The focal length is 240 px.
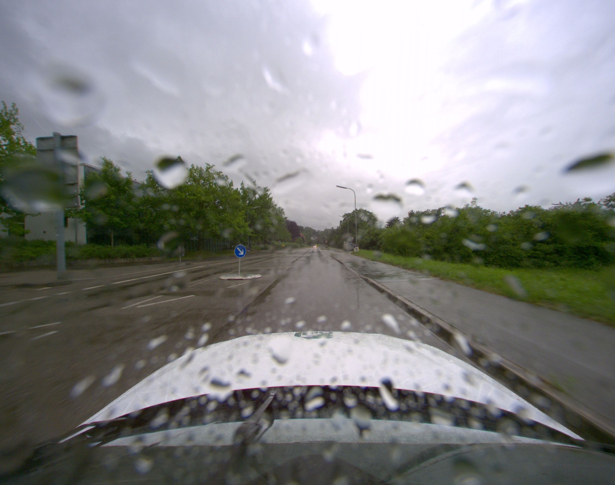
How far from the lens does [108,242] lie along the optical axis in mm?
26664

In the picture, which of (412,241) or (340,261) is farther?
(412,241)

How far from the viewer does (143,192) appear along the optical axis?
25.8 meters

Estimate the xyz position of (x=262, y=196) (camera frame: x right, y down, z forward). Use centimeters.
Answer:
(-979, -998, 5179)

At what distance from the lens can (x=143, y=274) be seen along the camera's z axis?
12.3m

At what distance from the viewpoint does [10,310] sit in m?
5.80

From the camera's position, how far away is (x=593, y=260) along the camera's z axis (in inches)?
903

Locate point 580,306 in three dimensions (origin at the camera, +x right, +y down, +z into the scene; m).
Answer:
(4.80, 1.10, 4.06)

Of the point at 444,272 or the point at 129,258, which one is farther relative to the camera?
the point at 129,258

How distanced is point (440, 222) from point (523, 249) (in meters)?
8.49

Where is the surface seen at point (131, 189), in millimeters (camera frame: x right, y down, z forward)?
(-16878, -5092, 22892)

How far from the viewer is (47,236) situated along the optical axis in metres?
24.4

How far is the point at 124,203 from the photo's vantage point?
22054 millimetres

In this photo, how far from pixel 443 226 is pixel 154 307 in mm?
29254

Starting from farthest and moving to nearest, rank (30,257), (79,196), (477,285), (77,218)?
(77,218), (30,257), (79,196), (477,285)

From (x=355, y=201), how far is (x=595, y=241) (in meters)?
24.3

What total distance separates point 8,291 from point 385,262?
16.8 meters

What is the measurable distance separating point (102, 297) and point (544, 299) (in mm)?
11164

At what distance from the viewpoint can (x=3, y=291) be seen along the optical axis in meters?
8.15

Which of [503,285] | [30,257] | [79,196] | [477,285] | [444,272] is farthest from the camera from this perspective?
[30,257]

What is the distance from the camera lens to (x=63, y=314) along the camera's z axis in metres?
5.42

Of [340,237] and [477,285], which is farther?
[340,237]

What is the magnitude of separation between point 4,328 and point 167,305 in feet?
8.61
